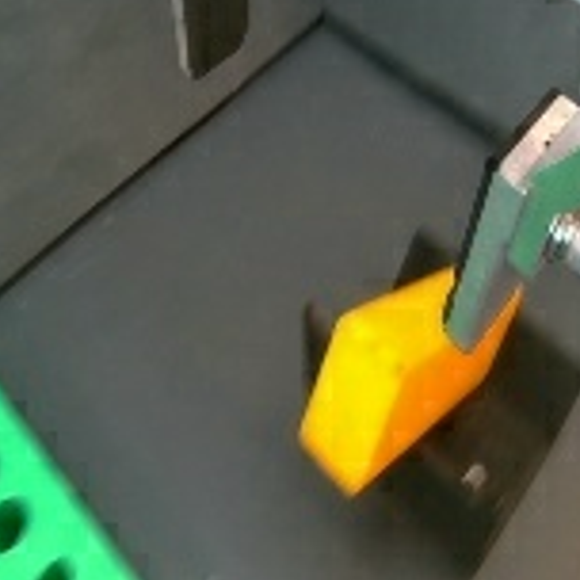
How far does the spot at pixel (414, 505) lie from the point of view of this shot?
0.325 m
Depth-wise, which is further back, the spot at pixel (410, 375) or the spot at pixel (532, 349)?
The spot at pixel (532, 349)
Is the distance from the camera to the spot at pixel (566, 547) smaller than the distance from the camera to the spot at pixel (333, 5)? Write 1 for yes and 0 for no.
1
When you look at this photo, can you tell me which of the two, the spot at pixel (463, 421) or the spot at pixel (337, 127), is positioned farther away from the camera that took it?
The spot at pixel (337, 127)
